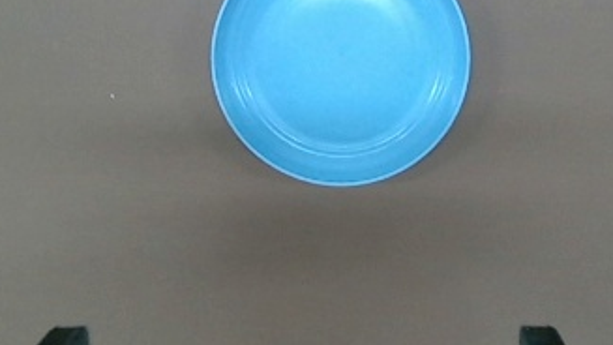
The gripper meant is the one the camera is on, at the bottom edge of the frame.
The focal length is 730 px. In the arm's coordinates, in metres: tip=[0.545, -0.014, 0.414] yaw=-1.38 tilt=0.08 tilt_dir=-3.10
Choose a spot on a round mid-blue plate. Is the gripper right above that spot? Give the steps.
Round mid-blue plate: at (340, 60)
Where the gripper would land: (346, 57)
Gap right in the image ≈ -0.006 m
Gap up in the image ≈ -0.003 m
Image right, in the arm's axes = (cos(yaw), sin(yaw)) = (cos(-1.38), sin(-1.38)) = (0.190, -0.982)
Image up, in the arm's axes = (-sin(yaw), cos(yaw)) = (0.982, 0.190)
Move = gap right × image right + gap up × image up = -0.006 × (0.190, -0.982) + (-0.003) × (0.982, 0.190) = (-0.004, 0.005) m
Target = tip + move = (0.545, -0.014) + (-0.004, 0.005) = (0.541, -0.009) m
Distance to move = √((-0.004)² + 0.005²) = 0.006 m
Lined up (within 0.02 m)? 0.006 < 0.02, so yes
